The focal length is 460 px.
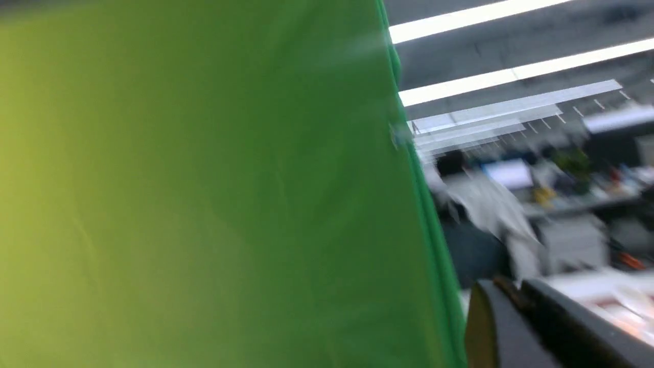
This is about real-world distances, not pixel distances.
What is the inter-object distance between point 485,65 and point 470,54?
6.20 inches

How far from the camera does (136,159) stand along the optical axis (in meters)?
0.336

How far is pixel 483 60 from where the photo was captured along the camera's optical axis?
4011 millimetres

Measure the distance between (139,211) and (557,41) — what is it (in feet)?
14.254

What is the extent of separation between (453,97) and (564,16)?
1.060 m

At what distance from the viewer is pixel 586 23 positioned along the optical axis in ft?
12.837

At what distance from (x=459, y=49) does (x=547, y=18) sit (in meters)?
0.722

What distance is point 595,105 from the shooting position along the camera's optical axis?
160.10 inches

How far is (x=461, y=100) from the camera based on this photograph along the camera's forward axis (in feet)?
13.565

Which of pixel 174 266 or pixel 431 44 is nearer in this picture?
pixel 174 266

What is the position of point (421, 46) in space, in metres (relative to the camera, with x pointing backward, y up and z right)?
(-3.970, 1.250, 0.727)

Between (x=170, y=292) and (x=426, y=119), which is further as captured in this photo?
(x=426, y=119)

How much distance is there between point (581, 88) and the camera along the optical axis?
13.273 ft

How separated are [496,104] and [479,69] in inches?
14.01

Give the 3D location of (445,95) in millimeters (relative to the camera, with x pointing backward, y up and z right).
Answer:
(-4131, 865, 971)

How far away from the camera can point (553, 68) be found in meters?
4.076

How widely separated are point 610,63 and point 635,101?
0.395m

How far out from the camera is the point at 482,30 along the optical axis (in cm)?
385.6

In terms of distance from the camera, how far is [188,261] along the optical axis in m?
0.337

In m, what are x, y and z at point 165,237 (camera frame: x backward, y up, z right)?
(-0.337, -0.033, -0.124)

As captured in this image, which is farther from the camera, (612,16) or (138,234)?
(612,16)
